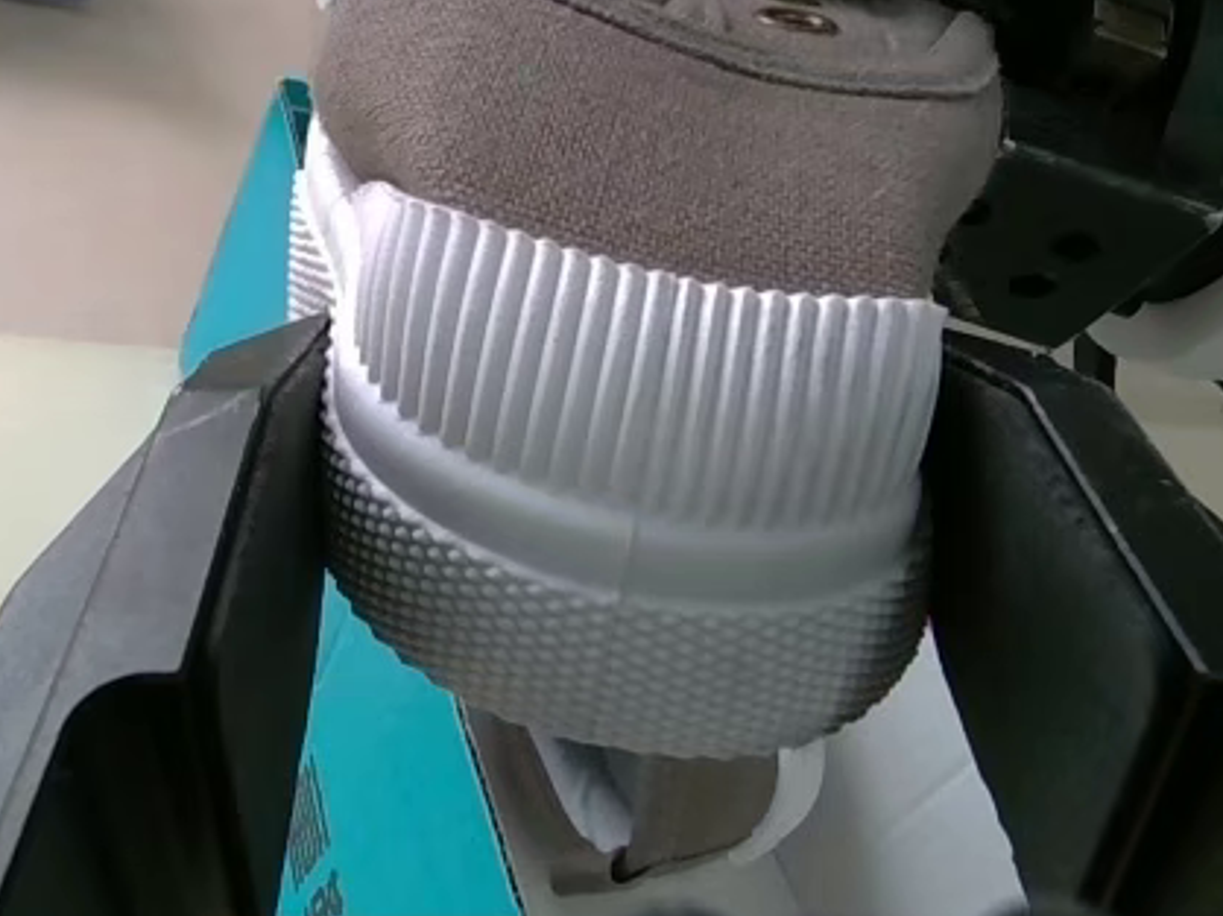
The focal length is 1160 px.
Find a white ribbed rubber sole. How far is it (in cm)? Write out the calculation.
Pixel: (624, 487)
Opposite edges: (518, 722), (646, 274)
Apparent span = √((646 − 518)² + (722 − 274)²) = 466 px
Actual span ≈ 3.2 cm
Depth = focal length × actual span ÷ apparent span = 1160 × 3.2 ÷ 466 = 8.0 cm
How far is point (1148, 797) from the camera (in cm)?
6.5
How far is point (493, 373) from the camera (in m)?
0.07
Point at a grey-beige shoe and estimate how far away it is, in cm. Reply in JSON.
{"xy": [630, 197], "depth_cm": 8.2}
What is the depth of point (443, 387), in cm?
7.6
